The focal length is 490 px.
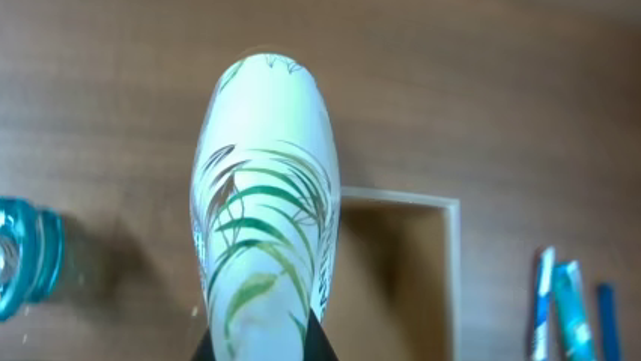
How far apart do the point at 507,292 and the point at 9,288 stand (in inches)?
18.49

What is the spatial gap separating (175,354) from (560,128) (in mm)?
492

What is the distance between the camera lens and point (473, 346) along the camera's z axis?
0.52 metres

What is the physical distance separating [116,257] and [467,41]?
44.5cm

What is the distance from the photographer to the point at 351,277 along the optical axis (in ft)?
1.61

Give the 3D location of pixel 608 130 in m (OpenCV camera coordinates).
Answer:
(0.345, -0.062, 0.622)

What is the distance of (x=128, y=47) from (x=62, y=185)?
0.14 m

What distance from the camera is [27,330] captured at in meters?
0.39

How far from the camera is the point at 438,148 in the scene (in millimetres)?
542

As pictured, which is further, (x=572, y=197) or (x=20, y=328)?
(x=572, y=197)

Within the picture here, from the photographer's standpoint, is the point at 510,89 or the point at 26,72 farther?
the point at 510,89

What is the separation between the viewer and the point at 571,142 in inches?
23.67

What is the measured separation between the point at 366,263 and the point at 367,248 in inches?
0.58

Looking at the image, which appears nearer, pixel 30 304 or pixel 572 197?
pixel 30 304

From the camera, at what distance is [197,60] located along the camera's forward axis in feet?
1.54

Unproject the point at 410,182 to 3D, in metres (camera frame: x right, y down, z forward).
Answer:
(0.092, 0.002, 0.525)

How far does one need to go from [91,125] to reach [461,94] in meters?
0.39

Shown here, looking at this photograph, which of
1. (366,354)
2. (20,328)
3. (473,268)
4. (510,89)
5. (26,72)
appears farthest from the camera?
(510,89)

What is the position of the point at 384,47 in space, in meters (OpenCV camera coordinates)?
(0.069, -0.146, 0.538)

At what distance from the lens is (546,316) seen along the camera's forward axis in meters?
0.56

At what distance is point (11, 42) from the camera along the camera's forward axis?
414 millimetres

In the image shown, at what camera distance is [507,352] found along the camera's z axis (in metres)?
0.54

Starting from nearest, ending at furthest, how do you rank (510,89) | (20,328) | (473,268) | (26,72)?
1. (20,328)
2. (26,72)
3. (473,268)
4. (510,89)
